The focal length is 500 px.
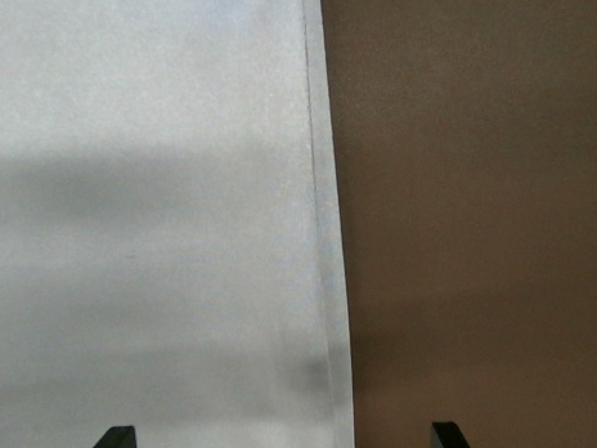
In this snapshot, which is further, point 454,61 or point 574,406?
point 574,406

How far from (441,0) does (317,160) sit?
0.252 ft

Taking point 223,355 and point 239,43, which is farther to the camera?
point 223,355

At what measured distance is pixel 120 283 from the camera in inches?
7.96

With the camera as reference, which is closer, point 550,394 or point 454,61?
point 454,61

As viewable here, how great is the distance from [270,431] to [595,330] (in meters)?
0.154

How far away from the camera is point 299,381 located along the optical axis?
0.680 ft

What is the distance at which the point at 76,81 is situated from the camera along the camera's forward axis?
0.187 metres

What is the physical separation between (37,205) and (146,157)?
4.6 cm

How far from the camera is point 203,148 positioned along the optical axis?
0.630ft

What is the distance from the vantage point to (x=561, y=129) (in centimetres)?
20.1

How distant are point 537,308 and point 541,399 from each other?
0.153ft

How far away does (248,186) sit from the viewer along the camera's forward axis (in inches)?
7.64

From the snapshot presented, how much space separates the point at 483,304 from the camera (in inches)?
8.47

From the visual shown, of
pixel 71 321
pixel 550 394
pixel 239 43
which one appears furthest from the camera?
pixel 550 394

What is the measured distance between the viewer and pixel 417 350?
0.218 meters

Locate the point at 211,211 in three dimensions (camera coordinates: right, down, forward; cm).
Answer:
(-3.4, -0.5, 19.7)

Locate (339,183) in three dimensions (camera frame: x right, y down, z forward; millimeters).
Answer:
(16, -16, 202)

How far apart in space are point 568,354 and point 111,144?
0.712 feet

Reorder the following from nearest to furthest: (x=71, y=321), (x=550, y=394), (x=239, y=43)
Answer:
(x=239, y=43), (x=71, y=321), (x=550, y=394)

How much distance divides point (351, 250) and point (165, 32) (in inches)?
4.29

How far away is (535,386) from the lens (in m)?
0.224

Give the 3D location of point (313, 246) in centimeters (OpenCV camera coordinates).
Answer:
(0.6, 0.9, 19.8)
